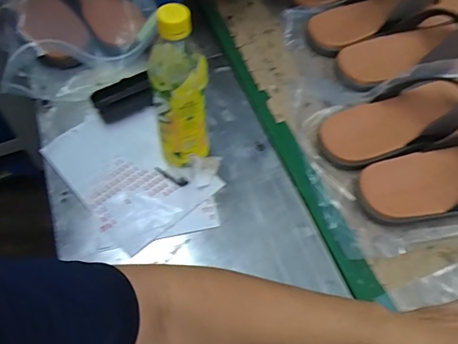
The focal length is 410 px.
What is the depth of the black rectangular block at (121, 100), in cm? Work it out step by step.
Opposite edges: (95, 108), (150, 83)
Real size: about 8.7 cm
Size in the image = sqrt((150 - 95)^2 + (108 - 83)^2) = 60 px
Distance from the camera = focal length * real size / size in the image = 410 * 8.7 / 60 = 59.4 cm
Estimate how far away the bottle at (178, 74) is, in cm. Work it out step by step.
Opposite edges: (177, 3), (179, 167)
Real size: about 18.8 cm
Size in the image = sqrt((179 - 177)^2 + (167 - 3)^2) = 164 px
Distance from the camera = focal length * real size / size in the image = 410 * 18.8 / 164 = 47.0 cm
